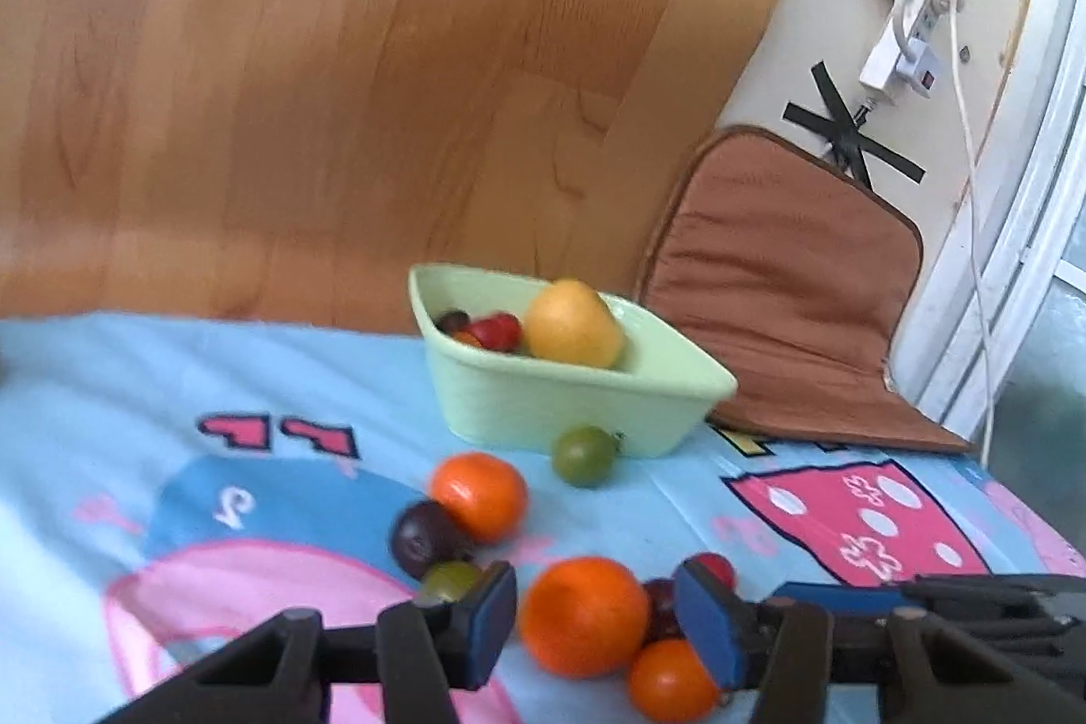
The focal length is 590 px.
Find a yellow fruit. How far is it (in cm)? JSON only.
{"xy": [570, 324], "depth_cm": 36.1}
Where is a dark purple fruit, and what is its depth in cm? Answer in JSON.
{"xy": [425, 538], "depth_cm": 18.8}
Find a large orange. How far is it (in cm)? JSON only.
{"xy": [583, 613], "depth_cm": 17.0}
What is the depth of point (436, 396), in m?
0.313
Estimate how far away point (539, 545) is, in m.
0.234
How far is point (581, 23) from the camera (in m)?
0.328
